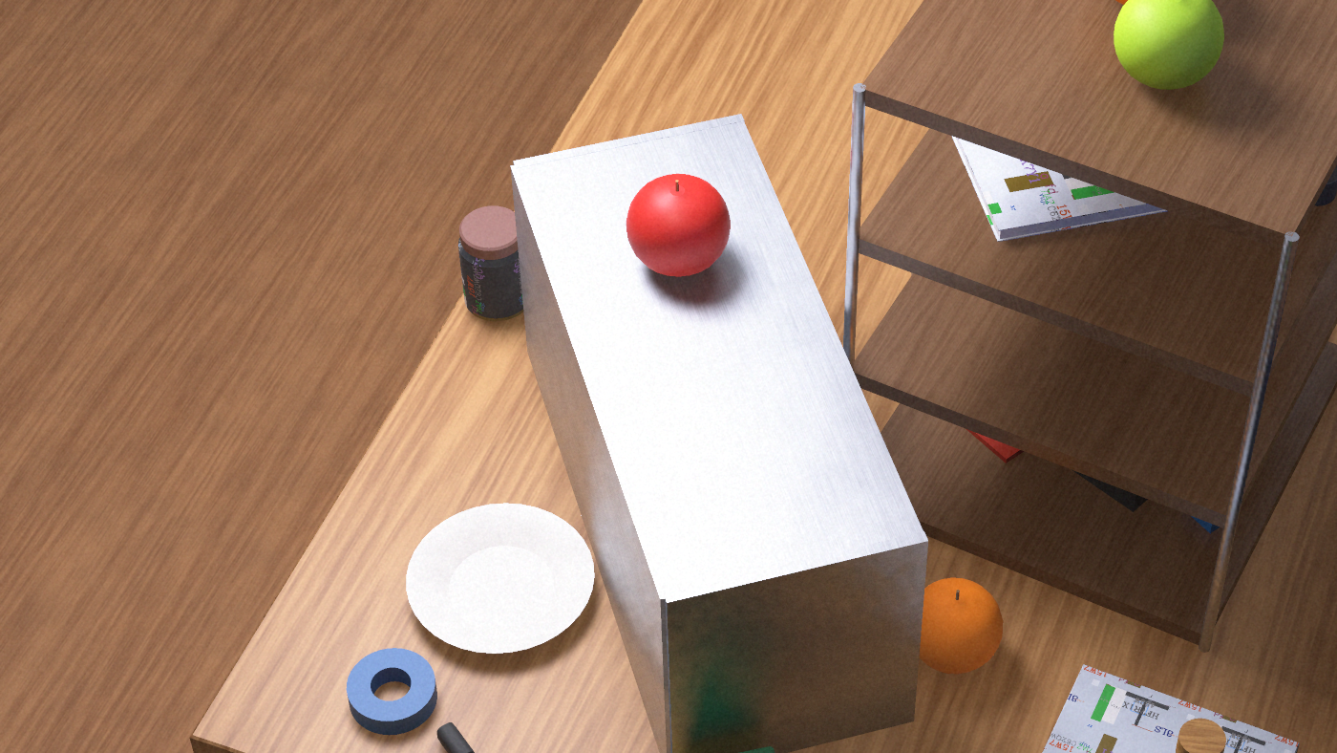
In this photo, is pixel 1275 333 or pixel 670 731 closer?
pixel 1275 333

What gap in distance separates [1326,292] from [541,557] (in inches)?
26.41

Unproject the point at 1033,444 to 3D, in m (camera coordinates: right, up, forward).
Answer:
(0.281, -0.053, 2.064)

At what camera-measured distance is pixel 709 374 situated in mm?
2033

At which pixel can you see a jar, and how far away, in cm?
(491, 264), 232.5 cm

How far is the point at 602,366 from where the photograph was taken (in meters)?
2.041

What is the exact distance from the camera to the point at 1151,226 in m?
2.004

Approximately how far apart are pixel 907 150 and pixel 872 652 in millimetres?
666

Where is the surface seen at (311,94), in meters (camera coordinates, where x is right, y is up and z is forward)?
(-0.465, 0.368, 3.496)

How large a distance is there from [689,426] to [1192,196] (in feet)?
1.369

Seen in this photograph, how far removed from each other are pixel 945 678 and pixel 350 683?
0.469 m

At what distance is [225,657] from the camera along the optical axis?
2897 mm

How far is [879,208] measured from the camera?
2.023 metres

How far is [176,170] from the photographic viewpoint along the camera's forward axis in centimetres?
340.6

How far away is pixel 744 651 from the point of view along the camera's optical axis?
6.424 ft

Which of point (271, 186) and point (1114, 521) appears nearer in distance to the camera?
point (1114, 521)

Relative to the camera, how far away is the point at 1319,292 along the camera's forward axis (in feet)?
7.084

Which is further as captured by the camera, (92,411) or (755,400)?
(92,411)
